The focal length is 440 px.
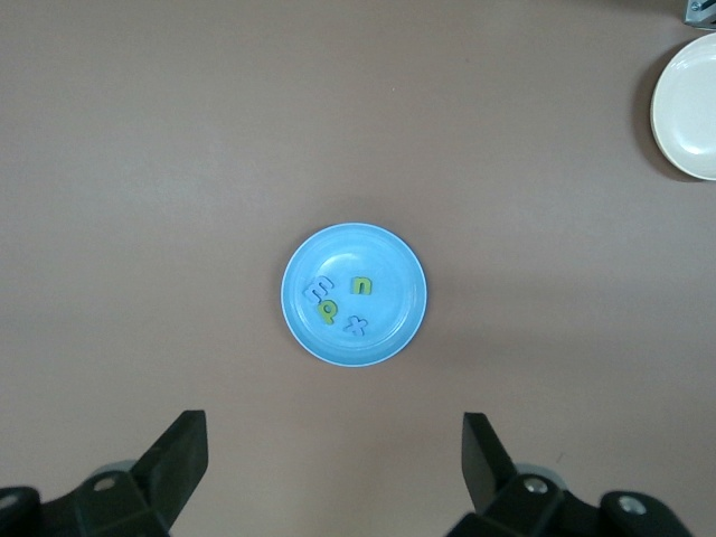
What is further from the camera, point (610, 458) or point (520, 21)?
point (610, 458)

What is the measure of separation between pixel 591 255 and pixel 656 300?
124 mm

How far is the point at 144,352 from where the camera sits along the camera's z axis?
0.615m

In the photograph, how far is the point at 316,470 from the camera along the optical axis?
2.113 ft

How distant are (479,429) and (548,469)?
63.5cm

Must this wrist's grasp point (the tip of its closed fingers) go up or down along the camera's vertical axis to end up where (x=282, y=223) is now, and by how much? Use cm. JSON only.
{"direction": "up", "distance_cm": 13.2}

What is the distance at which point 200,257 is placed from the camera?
0.607m

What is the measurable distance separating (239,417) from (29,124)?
49.4 centimetres

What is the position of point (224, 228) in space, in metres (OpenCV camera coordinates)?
(-0.191, -0.062, 0.604)

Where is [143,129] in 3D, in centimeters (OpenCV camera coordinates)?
(-29.7, -19.6, 58.6)

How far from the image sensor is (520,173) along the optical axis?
618 millimetres

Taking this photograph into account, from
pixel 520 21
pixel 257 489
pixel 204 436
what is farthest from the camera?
pixel 257 489

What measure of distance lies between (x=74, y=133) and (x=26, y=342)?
300 mm

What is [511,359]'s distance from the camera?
0.642 m

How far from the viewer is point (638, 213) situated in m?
0.631

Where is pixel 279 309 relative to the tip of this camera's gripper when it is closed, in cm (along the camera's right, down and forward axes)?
(-10.7, -1.1, 45.4)

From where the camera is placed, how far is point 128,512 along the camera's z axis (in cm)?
9.0

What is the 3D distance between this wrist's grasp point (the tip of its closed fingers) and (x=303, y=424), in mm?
504

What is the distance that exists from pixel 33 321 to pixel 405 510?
60.7 cm

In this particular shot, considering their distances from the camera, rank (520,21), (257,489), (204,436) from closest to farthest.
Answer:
(204,436)
(520,21)
(257,489)

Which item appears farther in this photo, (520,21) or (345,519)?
(345,519)

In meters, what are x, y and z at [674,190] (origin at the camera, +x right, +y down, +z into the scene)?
(0.459, -0.121, 0.631)

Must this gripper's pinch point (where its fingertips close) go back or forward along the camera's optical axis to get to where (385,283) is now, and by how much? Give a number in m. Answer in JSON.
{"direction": "forward", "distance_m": 0.452}

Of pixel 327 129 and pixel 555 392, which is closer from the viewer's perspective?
pixel 327 129

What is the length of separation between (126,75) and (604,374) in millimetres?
805

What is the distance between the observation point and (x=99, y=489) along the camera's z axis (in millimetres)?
102

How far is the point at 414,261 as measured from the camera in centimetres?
59.4
